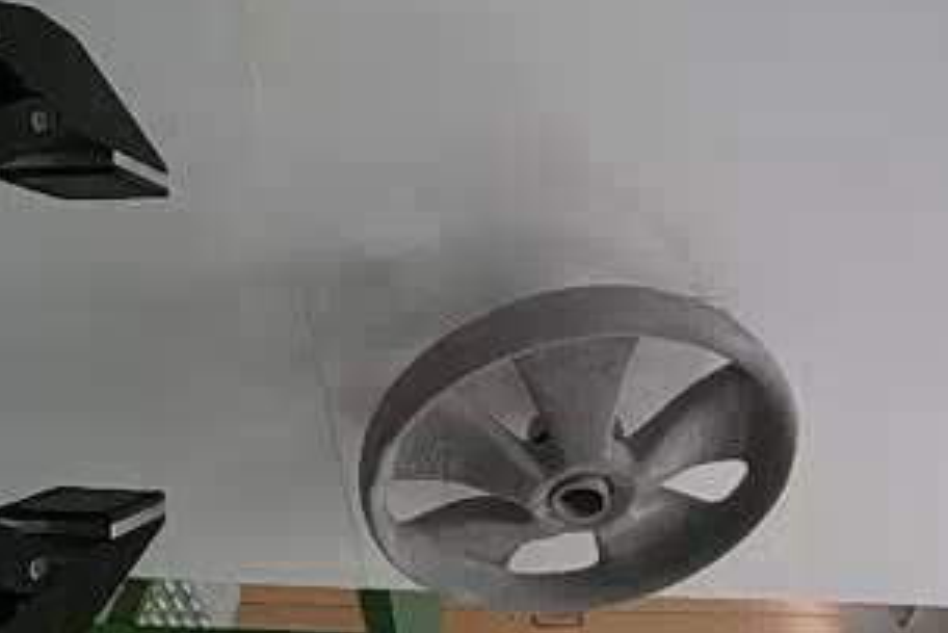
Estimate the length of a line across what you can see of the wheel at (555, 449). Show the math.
Actual size ≈ 26.6 cm
Edges: (363, 449), (793, 449)
Size in the image = 793 - 363 = 430 px
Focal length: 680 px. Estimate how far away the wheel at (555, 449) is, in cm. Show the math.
Distance from the camera = focal length × actual size / size in the image = 680 × 26.6 / 430 = 42.1 cm
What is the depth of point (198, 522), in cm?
66.9
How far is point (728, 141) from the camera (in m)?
0.401
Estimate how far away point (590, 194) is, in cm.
43.0
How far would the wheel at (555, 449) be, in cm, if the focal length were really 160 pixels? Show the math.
Distance from the camera = focal length × actual size / size in the image = 160 × 26.6 / 430 = 9.9 cm
